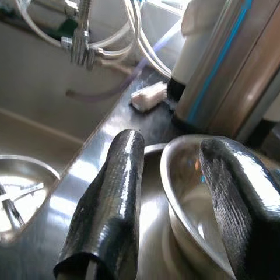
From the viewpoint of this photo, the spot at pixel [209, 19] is 33.8 cm away.
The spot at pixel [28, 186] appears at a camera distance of 43.3 cm.
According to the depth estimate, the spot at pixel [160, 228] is 16.6 cm from the camera.
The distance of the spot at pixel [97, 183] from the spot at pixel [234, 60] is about 25.8 cm.
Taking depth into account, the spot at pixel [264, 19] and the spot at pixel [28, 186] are 44.1 cm apart.
